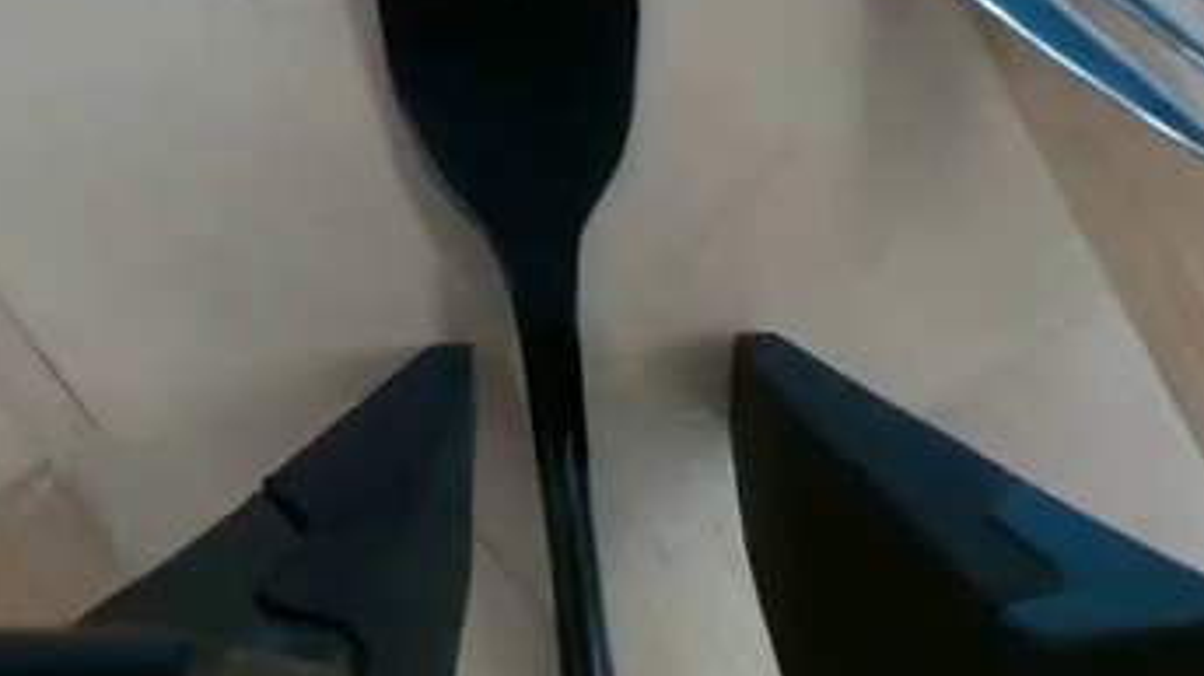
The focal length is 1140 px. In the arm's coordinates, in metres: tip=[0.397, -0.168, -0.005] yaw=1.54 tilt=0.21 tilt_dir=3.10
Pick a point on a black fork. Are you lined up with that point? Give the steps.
Black fork: at (505, 89)
Where the gripper would land: (604, 375)
Offset right in the picture ≈ -0.010 m
Offset up in the picture ≈ 0.029 m
Picture right, in the arm's axes = (cos(yaw), sin(yaw)) = (cos(1.54), sin(1.54)) = (0.031, 1.000)
Picture up, in the arm's axes = (-sin(yaw), cos(yaw)) = (-1.000, 0.031)
Move = offset right · picture right + offset up · picture up = -0.010 · (0.031, 1.000) + 0.029 · (-1.000, 0.031) = (-0.029, -0.009) m
Goal = tip + move = (0.397, -0.168) + (-0.029, -0.009) = (0.368, -0.177) m
Length of the move = √((-0.029)² + (-0.009)²) = 0.030 m
Lined up (within 0.02 m)? 0.030 ≥ 0.02, so no
